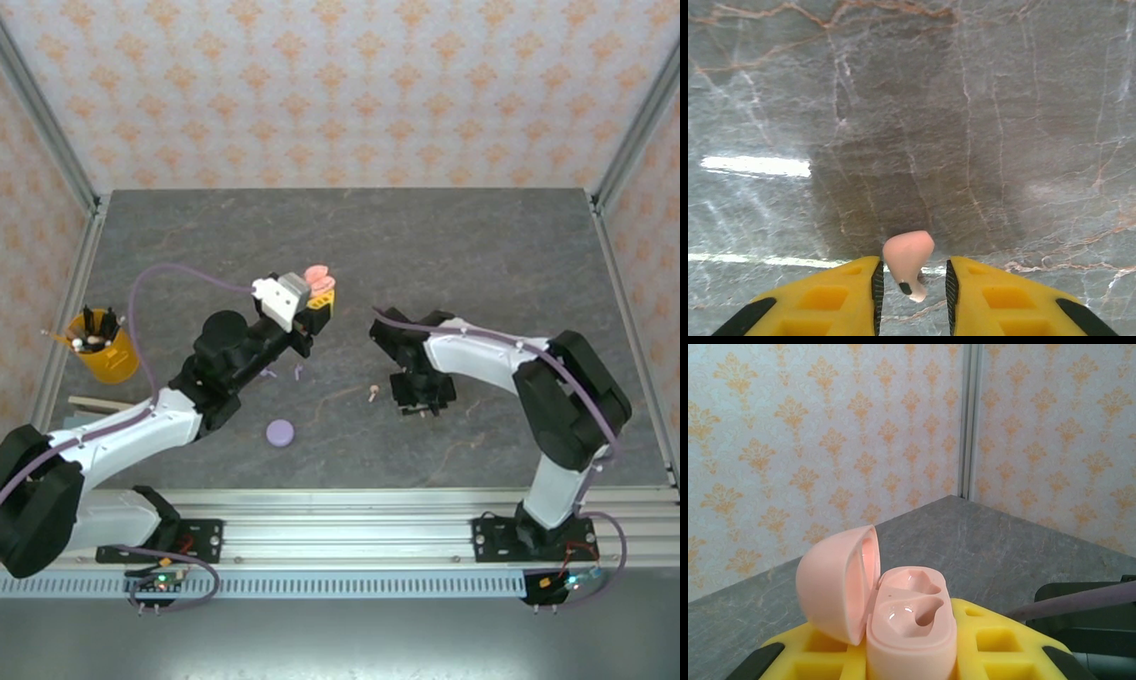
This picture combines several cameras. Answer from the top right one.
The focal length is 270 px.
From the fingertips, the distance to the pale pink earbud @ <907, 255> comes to 8mm.
